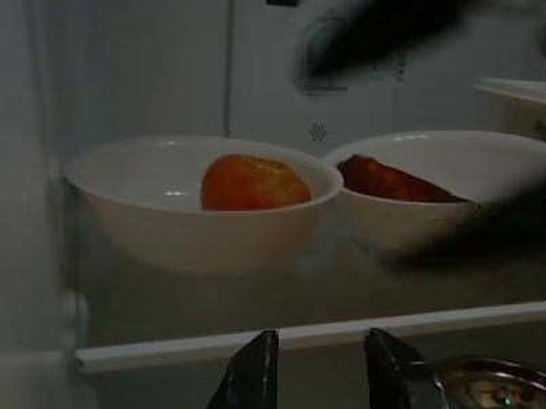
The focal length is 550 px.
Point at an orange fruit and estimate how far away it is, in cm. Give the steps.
Position in the image: (253, 181)
Opposite edges: (201, 182), (303, 182)
Apparent size = 303 - 201 = 102 px
Actual size ≈ 5.9 cm
Distance = focal length × actual size / apparent size = 550 × 5.9 / 102 = 31.8 cm
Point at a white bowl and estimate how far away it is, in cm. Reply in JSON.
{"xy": [192, 239], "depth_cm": 28.1}
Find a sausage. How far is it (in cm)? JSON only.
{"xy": [389, 182], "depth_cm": 37.9}
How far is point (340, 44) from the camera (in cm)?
18.7
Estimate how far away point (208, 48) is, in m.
0.458
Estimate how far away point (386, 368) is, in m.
0.087
